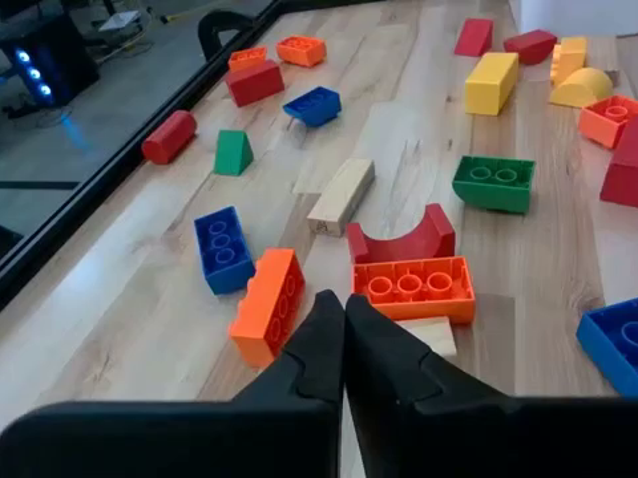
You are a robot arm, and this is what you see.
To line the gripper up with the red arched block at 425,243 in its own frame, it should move 0.07 m to the right and 0.03 m down.
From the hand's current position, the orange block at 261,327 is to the left.
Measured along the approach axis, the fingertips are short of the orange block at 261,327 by 0.10 m.
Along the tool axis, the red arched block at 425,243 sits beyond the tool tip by 0.15 m.
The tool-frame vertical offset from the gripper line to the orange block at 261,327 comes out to 0.06 m down.
